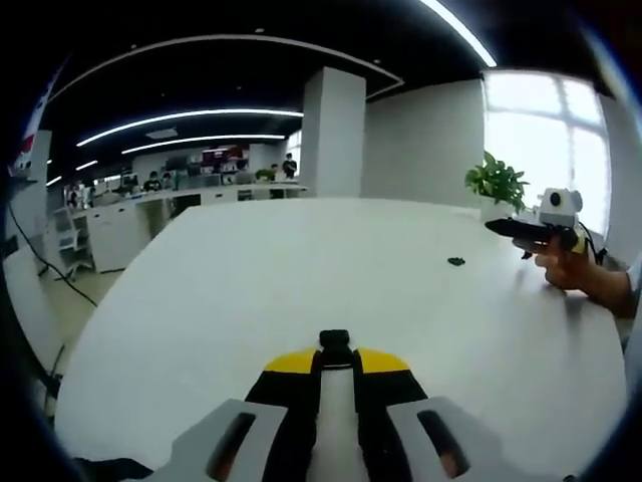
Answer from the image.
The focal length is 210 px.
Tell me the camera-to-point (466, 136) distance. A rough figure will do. 1.9 m.
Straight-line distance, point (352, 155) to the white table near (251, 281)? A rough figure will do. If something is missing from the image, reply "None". 2.9 m.
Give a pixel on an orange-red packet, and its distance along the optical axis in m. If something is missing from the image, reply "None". None
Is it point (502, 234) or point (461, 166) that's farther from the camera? Point (461, 166).
